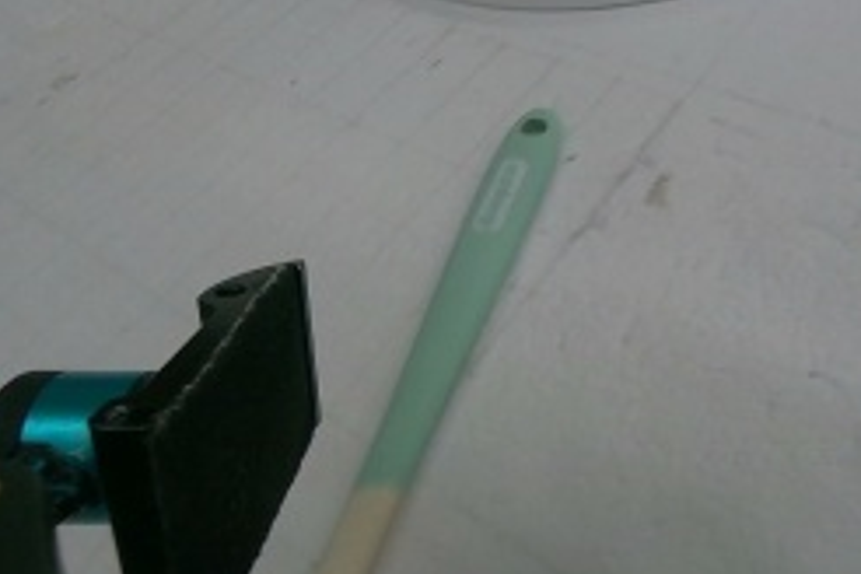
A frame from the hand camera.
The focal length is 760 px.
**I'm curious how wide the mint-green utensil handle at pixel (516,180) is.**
1.3 cm.

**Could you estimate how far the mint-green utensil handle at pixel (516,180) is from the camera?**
19.1 cm.

